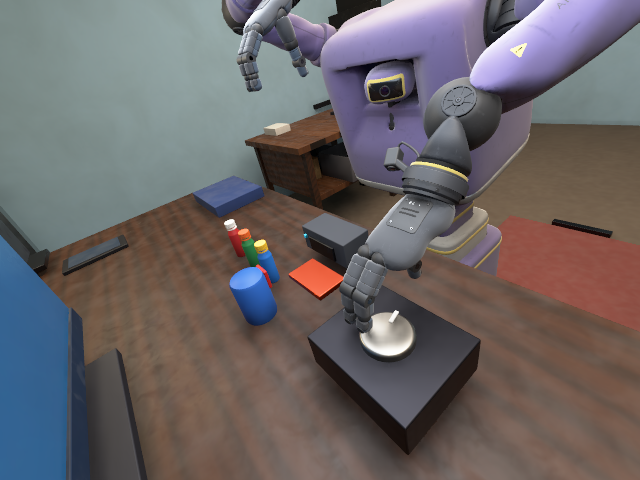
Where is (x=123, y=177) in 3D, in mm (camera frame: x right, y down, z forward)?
(-1375, -437, 2059)

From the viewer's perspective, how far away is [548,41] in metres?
0.241

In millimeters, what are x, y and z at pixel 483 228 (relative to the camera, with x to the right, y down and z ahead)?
(549, -39, 988)

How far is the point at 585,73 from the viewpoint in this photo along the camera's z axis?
107.55 inches

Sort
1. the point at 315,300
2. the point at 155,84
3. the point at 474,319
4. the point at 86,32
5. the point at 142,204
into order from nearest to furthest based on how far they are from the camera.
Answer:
the point at 474,319, the point at 315,300, the point at 86,32, the point at 155,84, the point at 142,204

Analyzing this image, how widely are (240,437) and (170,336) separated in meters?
0.236

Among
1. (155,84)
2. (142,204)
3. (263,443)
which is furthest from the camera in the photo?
(142,204)

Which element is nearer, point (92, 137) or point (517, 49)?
point (517, 49)

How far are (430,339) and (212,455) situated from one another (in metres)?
0.271

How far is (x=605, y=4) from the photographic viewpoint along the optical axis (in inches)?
8.90

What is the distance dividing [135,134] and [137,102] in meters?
0.208

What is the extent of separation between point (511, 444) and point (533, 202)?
7.051 ft

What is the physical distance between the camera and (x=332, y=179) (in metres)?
2.195

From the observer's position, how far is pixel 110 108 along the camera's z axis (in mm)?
1900

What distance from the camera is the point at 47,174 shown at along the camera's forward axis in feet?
5.954

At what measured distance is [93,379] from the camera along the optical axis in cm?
42.9

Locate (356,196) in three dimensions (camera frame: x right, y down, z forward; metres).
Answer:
(0.324, -0.386, 2.610)

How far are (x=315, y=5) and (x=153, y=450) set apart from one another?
3127mm

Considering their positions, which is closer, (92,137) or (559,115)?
(92,137)

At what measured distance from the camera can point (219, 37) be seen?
2.150 metres

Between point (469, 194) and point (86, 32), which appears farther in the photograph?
point (86, 32)

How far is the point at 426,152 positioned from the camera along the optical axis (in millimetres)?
285

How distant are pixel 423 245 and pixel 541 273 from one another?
153.1 centimetres
